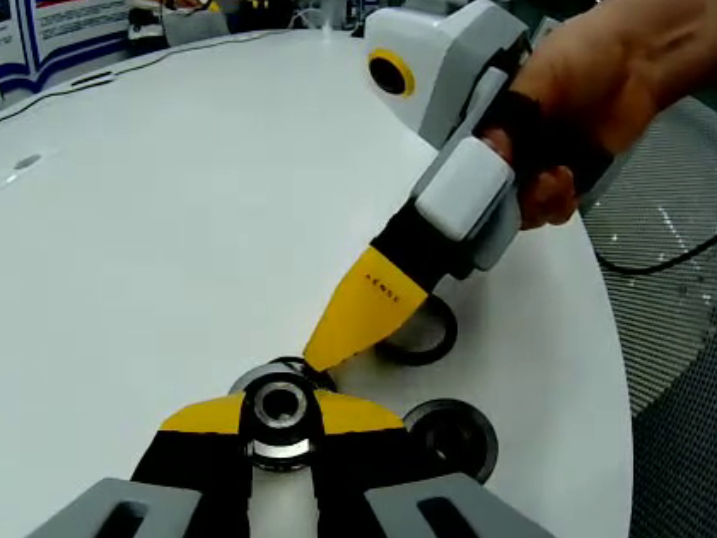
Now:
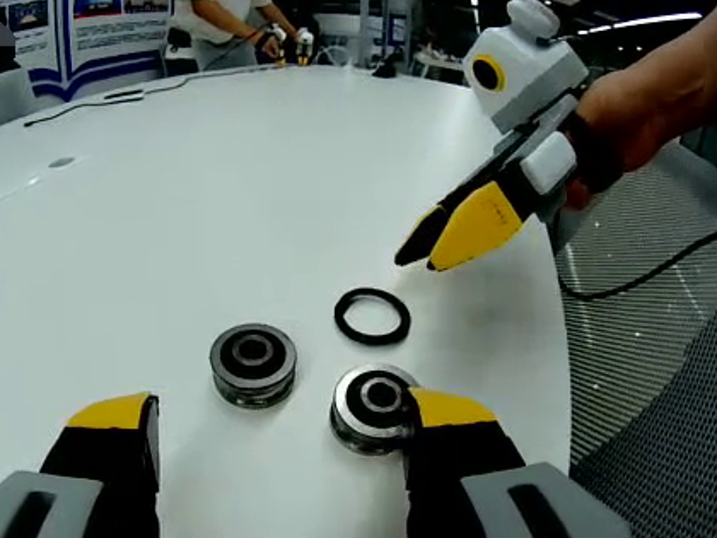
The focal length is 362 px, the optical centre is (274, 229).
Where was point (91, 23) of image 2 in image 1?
[54, 10]
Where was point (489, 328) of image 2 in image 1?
[537, 326]
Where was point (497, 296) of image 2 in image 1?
[539, 284]
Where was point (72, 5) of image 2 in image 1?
out of view
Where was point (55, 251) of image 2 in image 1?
[21, 275]
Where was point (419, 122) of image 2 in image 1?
hidden
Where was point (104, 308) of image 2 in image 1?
[81, 348]
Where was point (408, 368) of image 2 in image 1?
[460, 391]
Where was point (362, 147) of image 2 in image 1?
[357, 113]
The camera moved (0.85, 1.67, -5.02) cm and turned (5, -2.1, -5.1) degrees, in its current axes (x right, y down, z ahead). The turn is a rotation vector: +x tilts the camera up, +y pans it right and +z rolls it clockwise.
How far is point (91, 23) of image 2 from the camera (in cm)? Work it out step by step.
Same point in image 1: (54, 10)
Lens distortion: too large to triangulate
Depth ≈ 182.7 cm
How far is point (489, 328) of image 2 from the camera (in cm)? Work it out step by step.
Same point in image 1: (537, 326)
Lens distortion: too large to triangulate
Depth ≈ 19.5 cm
